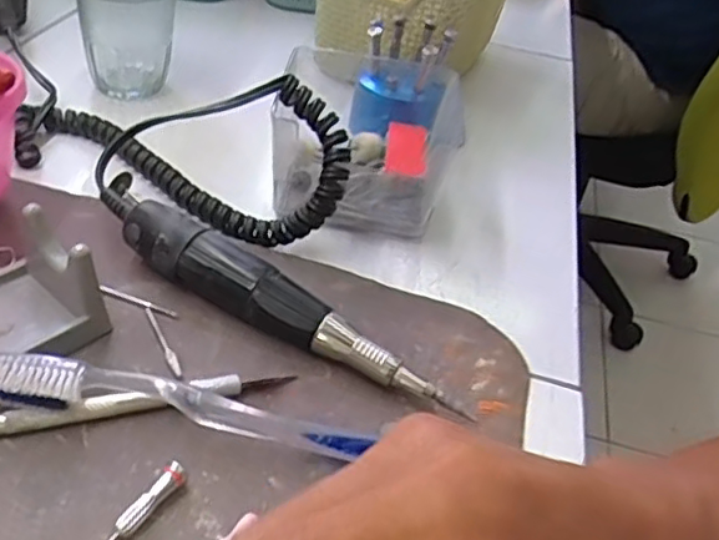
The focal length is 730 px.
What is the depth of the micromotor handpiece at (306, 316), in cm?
31.9
